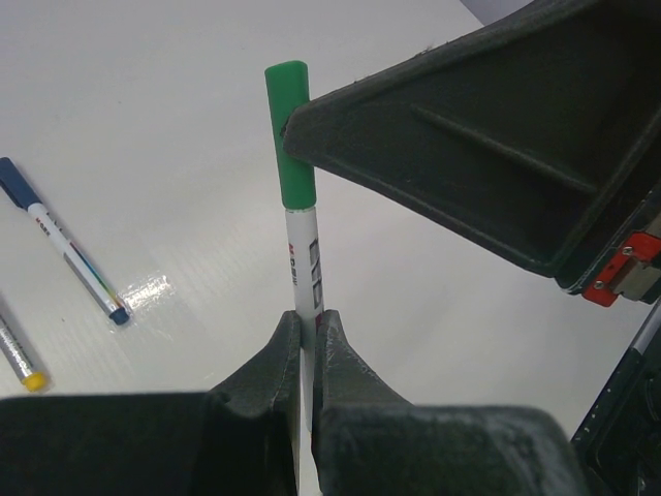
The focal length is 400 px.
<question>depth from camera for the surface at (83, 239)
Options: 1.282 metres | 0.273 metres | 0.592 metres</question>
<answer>0.273 metres</answer>
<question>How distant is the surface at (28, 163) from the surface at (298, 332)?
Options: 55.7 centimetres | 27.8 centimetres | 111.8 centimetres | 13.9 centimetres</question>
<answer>27.8 centimetres</answer>
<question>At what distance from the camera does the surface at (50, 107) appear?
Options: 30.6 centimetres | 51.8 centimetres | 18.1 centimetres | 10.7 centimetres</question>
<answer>30.6 centimetres</answer>
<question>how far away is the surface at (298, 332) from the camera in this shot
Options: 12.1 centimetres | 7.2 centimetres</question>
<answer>12.1 centimetres</answer>
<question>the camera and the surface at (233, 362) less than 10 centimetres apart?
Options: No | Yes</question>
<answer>No</answer>
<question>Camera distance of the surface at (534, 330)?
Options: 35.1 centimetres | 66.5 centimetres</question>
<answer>35.1 centimetres</answer>
